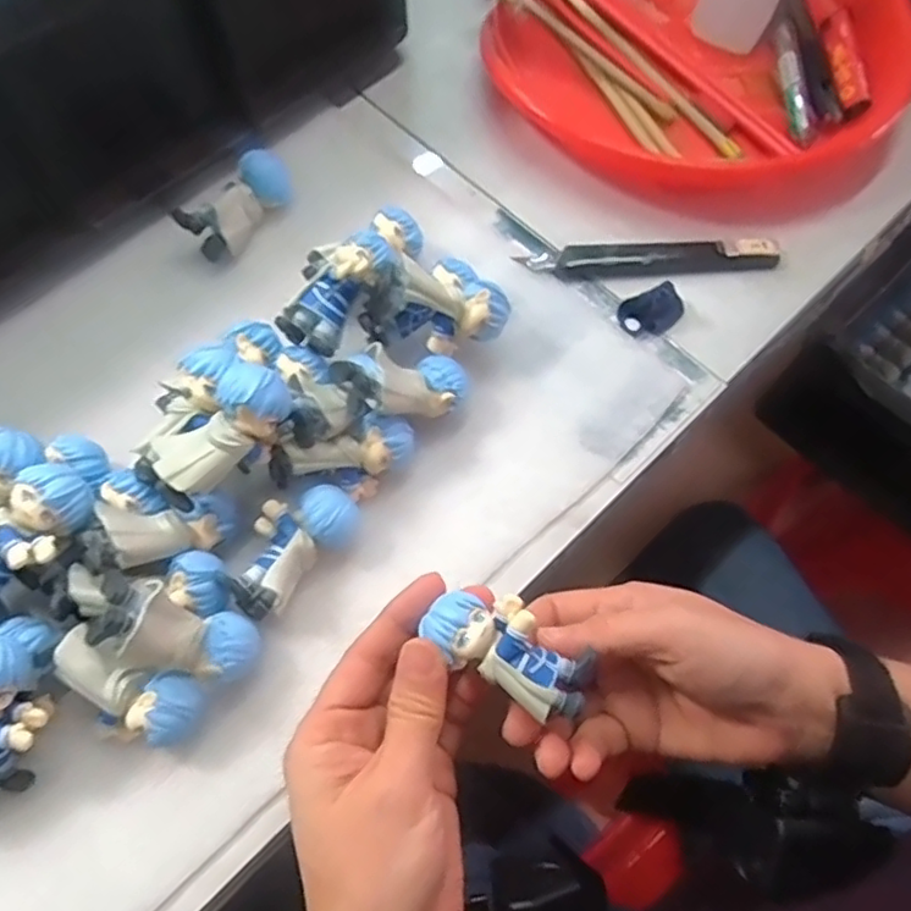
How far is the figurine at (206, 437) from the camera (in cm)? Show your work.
Opposite edges: (159, 484), (280, 376)
Real size across the view ~ 6.4 cm
Size in the image = sqrt((280 - 159)**2 + (484 - 376)**2) = 162 px
Focal length ~ 730 px
Distance from the camera = focal length * real size / size in the image = 730 * 6.4 / 162 = 28.8 cm
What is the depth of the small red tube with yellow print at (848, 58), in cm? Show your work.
Opposite edges: (833, 11), (859, 115)
Real size across the view ~ 6.4 cm
Size in the image = sqrt((859 - 833)**2 + (115 - 11)**2) = 107 px
Distance from the camera = focal length * real size / size in the image = 730 * 6.4 / 107 = 43.7 cm
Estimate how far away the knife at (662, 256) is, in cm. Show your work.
Opposite edges: (515, 261), (780, 251)
Real size across the view ~ 14.0 cm
Size in the image = sqrt((780 - 515)**2 + (261 - 251)**2) = 265 px
Distance from the camera = focal length * real size / size in the image = 730 * 14.0 / 265 = 38.6 cm
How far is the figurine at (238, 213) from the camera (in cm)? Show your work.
Opposite edges: (187, 232), (280, 158)
Real size across the view ~ 6.0 cm
Size in the image = sqrt((280 - 187)**2 + (232 - 158)**2) = 119 px
Distance from the camera = focal length * real size / size in the image = 730 * 6.0 / 119 = 36.8 cm
